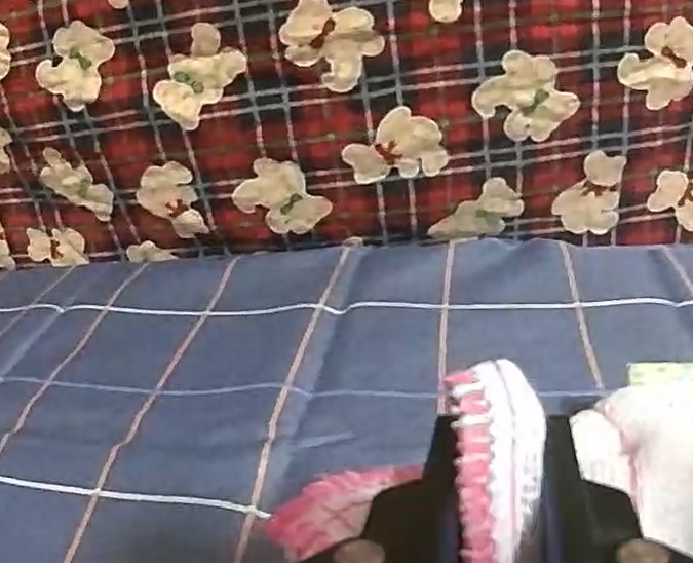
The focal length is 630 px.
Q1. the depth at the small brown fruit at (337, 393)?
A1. The camera can't see the small brown fruit from here.

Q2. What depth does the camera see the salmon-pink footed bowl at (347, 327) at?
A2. The camera can't see the salmon-pink footed bowl from here.

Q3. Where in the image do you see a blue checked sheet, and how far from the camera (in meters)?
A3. (131, 387), 0.383 m

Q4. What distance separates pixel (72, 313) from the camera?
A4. 0.476 m.

